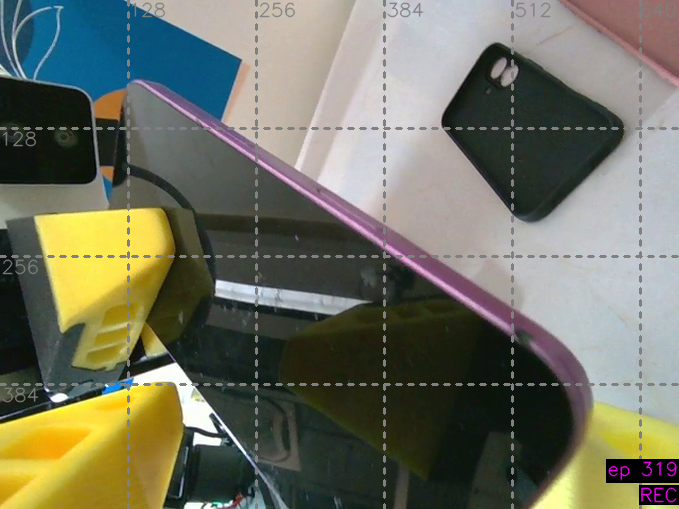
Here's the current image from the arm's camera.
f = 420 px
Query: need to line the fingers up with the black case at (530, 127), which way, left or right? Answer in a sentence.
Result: From the hand's current position, the black case at (530, 127) is to the right.
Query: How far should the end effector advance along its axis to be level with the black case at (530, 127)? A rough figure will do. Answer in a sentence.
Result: Counting only the direction the gripper points, the black case at (530, 127) is ahead of the jaw tips by 0.21 m.
